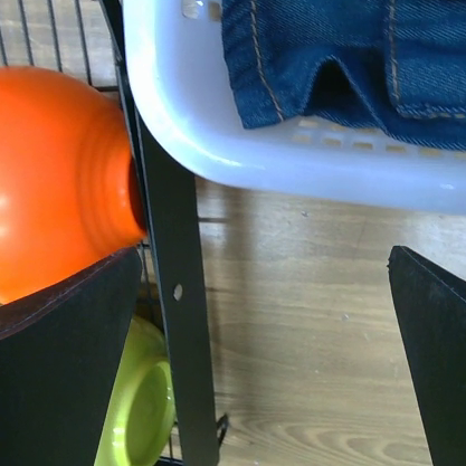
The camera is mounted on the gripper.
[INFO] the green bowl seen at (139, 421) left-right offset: 66mm to the left
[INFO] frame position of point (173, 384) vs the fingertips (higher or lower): lower
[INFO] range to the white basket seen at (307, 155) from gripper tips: 39mm
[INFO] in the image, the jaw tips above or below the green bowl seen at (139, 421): above
